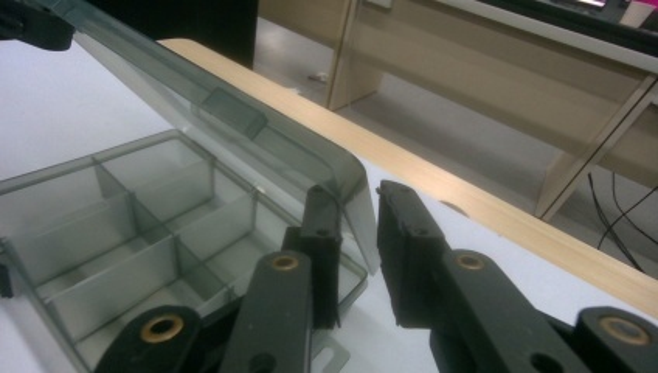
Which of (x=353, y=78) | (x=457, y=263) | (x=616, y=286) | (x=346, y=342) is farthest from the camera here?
(x=353, y=78)

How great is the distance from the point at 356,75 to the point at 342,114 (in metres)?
0.231

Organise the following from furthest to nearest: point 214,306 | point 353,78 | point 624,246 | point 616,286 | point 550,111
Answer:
point 353,78 > point 624,246 > point 550,111 > point 616,286 > point 214,306

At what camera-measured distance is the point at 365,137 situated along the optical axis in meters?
0.459

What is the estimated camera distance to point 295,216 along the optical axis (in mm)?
230

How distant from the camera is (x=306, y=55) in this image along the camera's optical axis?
8.348 feet

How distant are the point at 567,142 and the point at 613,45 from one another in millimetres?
392

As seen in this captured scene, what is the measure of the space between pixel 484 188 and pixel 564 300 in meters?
1.483

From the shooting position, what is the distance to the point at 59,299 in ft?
0.505

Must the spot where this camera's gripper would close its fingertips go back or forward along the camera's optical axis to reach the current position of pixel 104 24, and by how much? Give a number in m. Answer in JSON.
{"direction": "forward", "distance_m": 0.036}

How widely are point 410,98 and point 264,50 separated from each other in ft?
3.620

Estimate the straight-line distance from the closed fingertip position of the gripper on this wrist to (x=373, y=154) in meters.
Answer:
0.325

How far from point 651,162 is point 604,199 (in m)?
0.627

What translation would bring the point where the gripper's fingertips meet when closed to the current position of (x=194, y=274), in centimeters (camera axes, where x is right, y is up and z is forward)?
(-8.8, -4.6, 8.8)

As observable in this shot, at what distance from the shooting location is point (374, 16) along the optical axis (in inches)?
61.87

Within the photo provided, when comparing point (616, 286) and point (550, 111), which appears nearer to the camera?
point (616, 286)

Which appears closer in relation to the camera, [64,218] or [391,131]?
[64,218]

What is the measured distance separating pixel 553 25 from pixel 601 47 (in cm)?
16.4

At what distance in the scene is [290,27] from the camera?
5.956 ft

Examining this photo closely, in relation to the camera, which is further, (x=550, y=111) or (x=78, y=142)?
(x=550, y=111)

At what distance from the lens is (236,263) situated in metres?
0.239

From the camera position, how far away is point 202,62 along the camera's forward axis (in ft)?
1.777

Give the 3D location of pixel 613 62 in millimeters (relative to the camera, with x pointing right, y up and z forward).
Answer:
(984, 427, 1157)

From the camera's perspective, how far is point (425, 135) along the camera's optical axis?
1.930 metres

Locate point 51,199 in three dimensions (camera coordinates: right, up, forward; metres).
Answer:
(-0.184, -0.009, 0.223)

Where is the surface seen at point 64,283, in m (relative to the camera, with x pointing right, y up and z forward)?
(-0.158, -0.058, 0.201)

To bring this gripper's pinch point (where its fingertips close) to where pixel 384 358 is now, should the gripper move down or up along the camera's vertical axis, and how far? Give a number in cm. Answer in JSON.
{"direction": "down", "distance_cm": 10.0}
